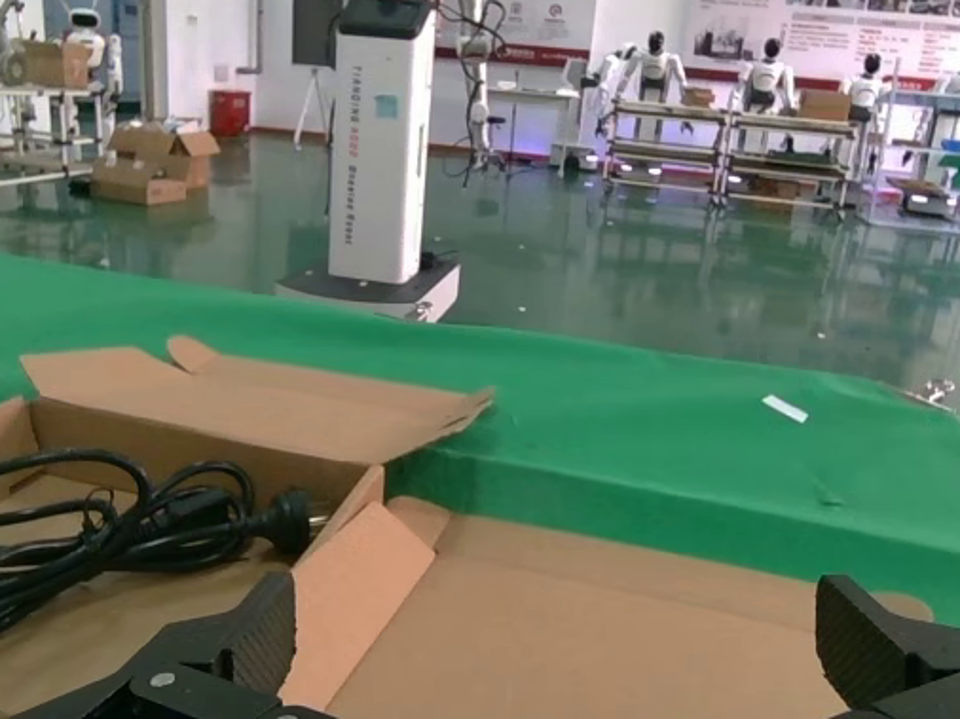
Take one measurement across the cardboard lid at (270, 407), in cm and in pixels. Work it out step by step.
Real size: about 30.4 cm
Edges: (29, 374), (453, 433)
Size in the image = sqrt((453 - 29)^2 + (433 - 374)^2) = 428 px
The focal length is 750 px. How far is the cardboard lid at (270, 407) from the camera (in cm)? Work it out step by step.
Depth = focal length * real size / size in the image = 750 * 30.4 / 428 = 53.3 cm
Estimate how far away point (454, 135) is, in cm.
628.1
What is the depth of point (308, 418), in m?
0.537
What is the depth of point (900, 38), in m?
5.919
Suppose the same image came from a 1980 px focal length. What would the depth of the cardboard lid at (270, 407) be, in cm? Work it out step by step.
Depth = focal length * real size / size in the image = 1980 * 30.4 / 428 = 140.6 cm
